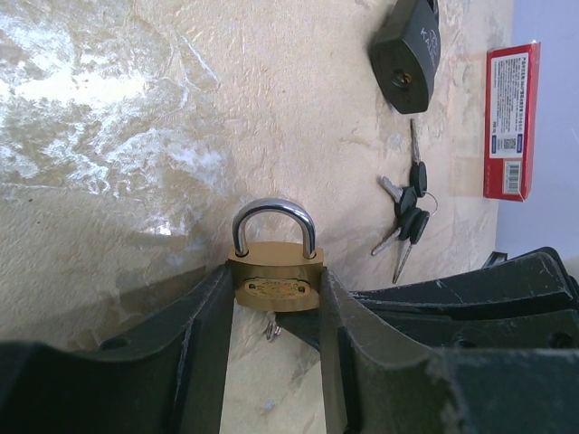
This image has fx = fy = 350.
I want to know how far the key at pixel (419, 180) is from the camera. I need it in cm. Looks like 28 centimetres.
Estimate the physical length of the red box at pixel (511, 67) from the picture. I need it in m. Looks like 0.18 metres.
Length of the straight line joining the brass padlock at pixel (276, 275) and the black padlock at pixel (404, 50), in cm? The distance is about 15 centimetres.
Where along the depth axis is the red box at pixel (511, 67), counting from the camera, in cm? It's roughly 40 centimetres from the lens.
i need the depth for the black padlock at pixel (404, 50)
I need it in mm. Estimated at 200 millimetres.
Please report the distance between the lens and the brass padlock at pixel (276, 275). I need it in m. That's 0.14 metres.
